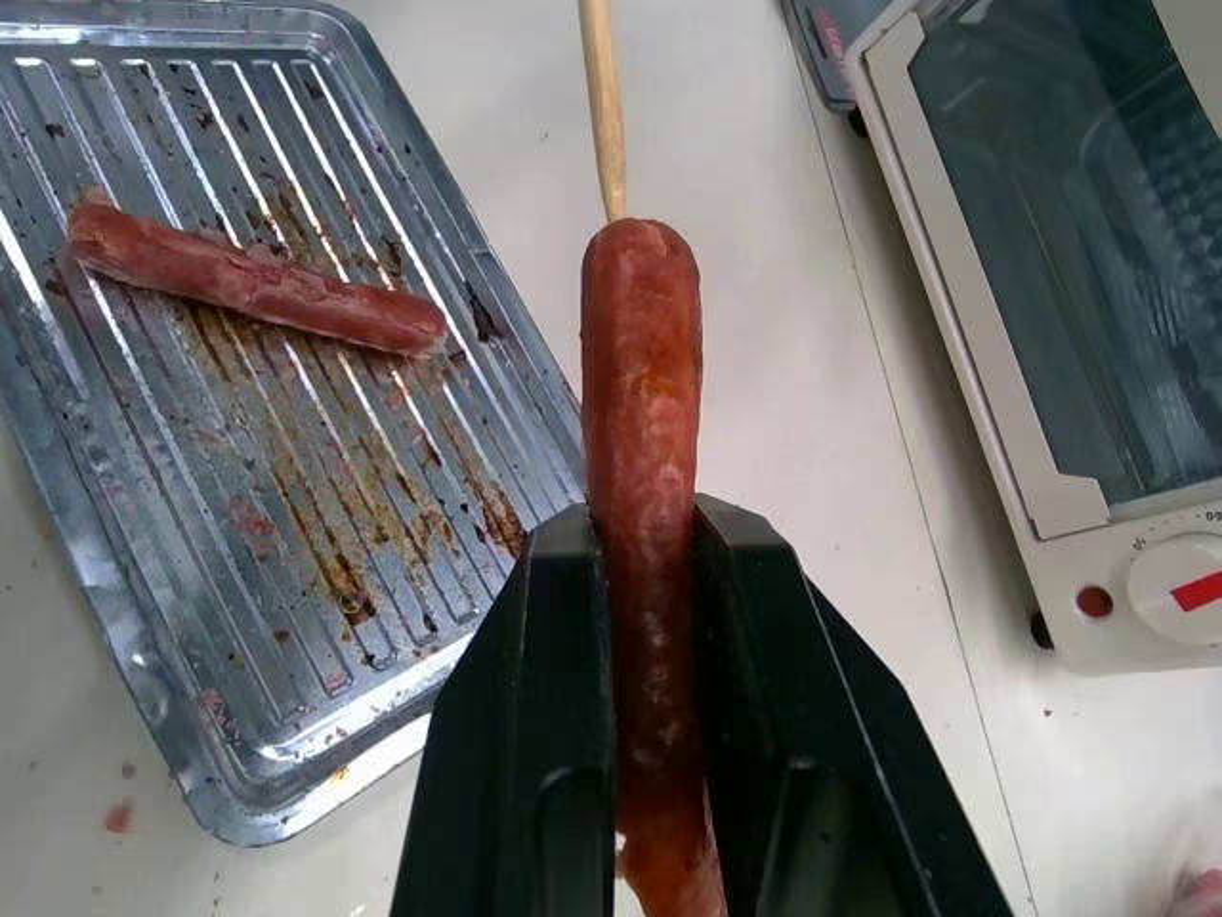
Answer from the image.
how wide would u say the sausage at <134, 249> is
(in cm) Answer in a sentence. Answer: The sausage at <134, 249> is approximately 1.4 centimeters in width.
